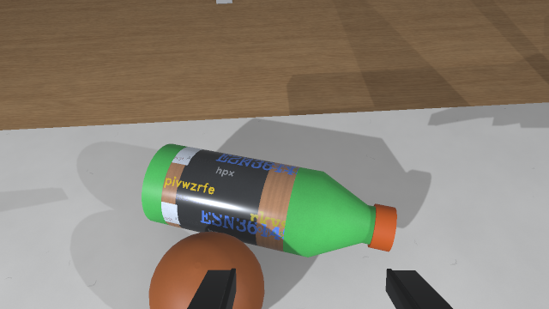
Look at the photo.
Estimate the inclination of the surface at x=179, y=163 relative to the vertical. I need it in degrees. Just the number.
87
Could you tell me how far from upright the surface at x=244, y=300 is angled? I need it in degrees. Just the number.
34
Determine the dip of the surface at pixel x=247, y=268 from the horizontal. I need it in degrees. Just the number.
50
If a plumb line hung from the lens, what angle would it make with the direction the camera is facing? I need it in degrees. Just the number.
42
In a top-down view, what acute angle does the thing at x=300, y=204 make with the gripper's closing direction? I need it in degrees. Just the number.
14
